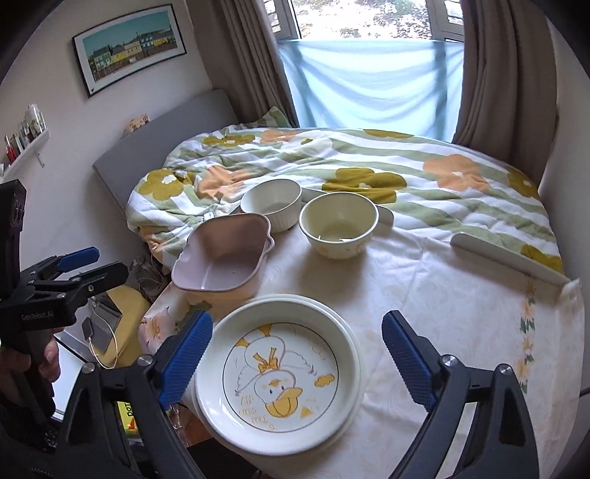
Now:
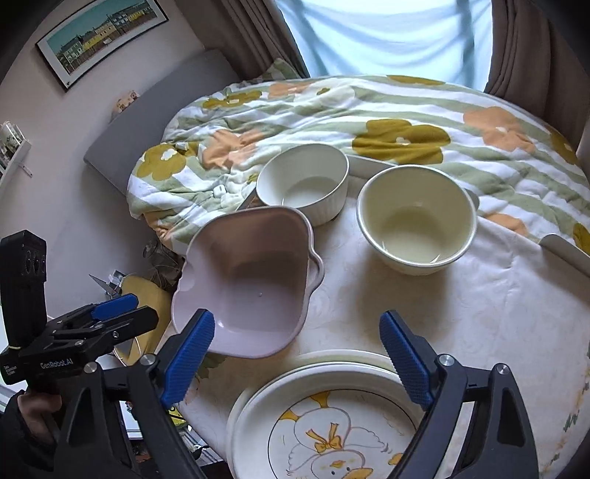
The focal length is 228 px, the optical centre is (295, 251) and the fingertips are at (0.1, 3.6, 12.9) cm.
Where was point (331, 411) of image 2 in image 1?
[272, 339]
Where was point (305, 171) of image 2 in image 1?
[274, 198]
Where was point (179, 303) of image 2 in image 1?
[177, 270]
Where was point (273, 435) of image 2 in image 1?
[229, 359]
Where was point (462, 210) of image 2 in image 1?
[370, 217]
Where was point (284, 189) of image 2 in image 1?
[259, 210]
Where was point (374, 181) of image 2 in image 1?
[314, 201]
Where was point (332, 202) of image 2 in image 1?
[288, 216]
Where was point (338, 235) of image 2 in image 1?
[291, 238]
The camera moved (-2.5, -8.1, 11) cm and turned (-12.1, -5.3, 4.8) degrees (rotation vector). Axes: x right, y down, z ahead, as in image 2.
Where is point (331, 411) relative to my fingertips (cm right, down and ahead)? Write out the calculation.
In image 1: (272, 339)
Lens distortion: too large to triangulate
Depth by eye ≈ 14.6 cm
Right of the camera ≈ 2.9 cm
Down from the camera ≈ 12.7 cm
From the fingertips = (right, down, depth) − fingertips = (2.9, 12.7, 14.6) − (0.1, 3.6, 12.9) = (2.8, 9.1, 1.7) cm
Between the fingers? no
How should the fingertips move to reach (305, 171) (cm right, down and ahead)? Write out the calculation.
In image 1: (274, 198)
Lens distortion: too large to triangulate
Depth by eye ≈ 29.1 cm
Right of the camera ≈ 1.3 cm
Down from the camera ≈ -10.7 cm
From the fingertips = (right, down, depth) − fingertips = (1.3, -10.7, 29.1) − (0.1, 3.6, 12.9) = (1.2, -14.3, 16.2) cm
Between the fingers? no
